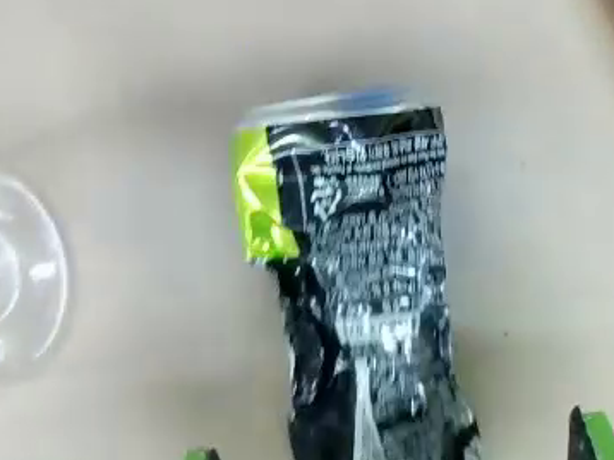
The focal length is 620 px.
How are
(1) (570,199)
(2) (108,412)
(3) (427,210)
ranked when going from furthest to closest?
(2) (108,412)
(1) (570,199)
(3) (427,210)

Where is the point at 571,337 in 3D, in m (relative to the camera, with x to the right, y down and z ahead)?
(0.088, 0.035, 0.192)

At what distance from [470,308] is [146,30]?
14.2 cm

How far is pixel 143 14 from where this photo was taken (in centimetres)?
19.9

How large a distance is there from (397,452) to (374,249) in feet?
0.170

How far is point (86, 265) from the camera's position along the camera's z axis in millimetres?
207

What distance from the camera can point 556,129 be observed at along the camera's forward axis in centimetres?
18.8

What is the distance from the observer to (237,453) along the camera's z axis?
0.206 m

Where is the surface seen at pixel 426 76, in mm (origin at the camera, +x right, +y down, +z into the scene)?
(37, -49, 191)

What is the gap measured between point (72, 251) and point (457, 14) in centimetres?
15.1

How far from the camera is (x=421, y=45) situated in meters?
0.191

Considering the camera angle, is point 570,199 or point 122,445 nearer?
point 570,199

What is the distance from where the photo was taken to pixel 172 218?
0.664 feet

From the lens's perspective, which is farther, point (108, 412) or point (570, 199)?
point (108, 412)

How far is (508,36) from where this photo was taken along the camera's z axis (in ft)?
0.616

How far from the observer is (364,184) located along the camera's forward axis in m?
0.143

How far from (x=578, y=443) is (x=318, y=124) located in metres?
0.093

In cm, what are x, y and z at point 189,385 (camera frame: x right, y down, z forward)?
(-4.1, 5.2, 20.6)

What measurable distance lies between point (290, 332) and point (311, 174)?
4.3 centimetres

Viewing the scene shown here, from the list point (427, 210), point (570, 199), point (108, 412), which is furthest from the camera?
point (108, 412)

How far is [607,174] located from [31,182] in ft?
0.646

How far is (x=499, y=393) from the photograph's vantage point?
0.641 feet

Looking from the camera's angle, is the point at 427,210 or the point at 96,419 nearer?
the point at 427,210
